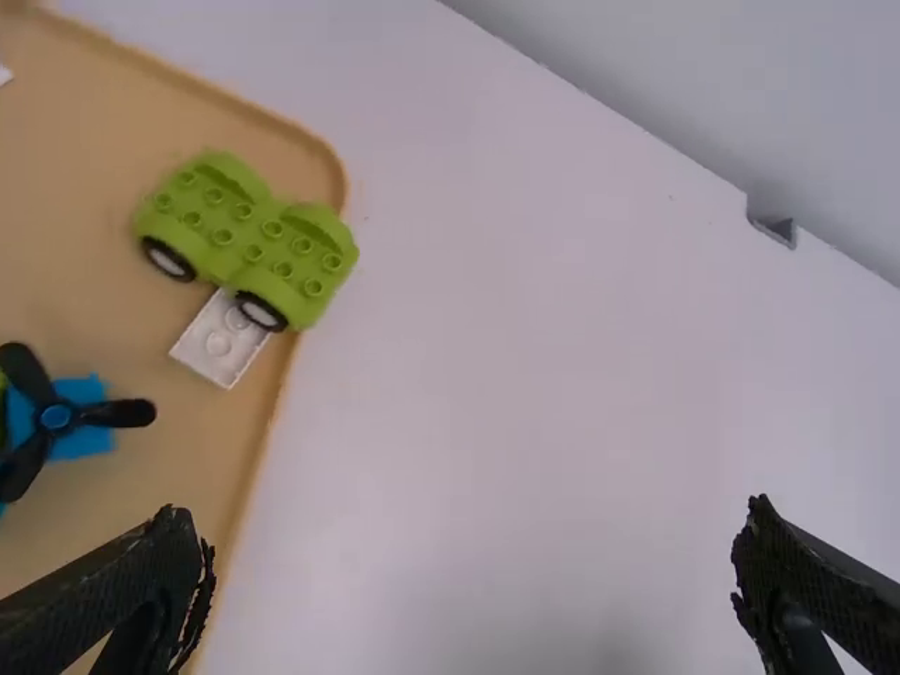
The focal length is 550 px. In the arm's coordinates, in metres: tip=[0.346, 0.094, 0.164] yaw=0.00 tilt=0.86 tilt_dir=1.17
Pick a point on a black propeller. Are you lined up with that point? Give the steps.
Black propeller: at (56, 416)
Going straight down, the gripper lands at: (297, 530)
Offset right in the picture ≈ -0.099 m
Offset up in the picture ≈ 0.043 m
Picture right, in the arm's axes = (cos(yaw), sin(yaw)) = (cos(0.00), sin(0.00)) = (1.000, 0.000)
Picture up, in the arm's axes = (-sin(yaw), cos(yaw)) = (0.000, 1.000)
Move = offset right · picture right + offset up · picture up = -0.099 · (1.000, 0.000) + 0.043 · (0.000, 1.000) = (-0.099, 0.043) m
New position = tip + move = (0.346, 0.094) + (-0.099, 0.043) = (0.247, 0.137) m
Distance to move = √((-0.099)² + 0.043²) = 0.108 m
Lined up (within 0.02 m)? 0.108 ≥ 0.02, so no
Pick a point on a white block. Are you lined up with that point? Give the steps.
White block: at (220, 339)
Going straight down, the gripper lands at: (297, 530)
Offset right in the picture ≈ -0.045 m
Offset up in the picture ≈ 0.087 m
Picture right, in the arm's axes = (cos(yaw), sin(yaw)) = (cos(0.00), sin(0.00)) = (1.000, 0.000)
Picture up, in the arm's axes = (-sin(yaw), cos(yaw)) = (0.000, 1.000)
Move = offset right · picture right + offset up · picture up = -0.045 · (1.000, 0.000) + 0.087 · (0.000, 1.000) = (-0.045, 0.087) m
New position = tip + move = (0.346, 0.094) + (-0.045, 0.087) = (0.301, 0.181) m
Distance to move = √((-0.045)² + 0.087²) = 0.098 m
Lined up (within 0.02 m)? 0.098 ≥ 0.02, so no
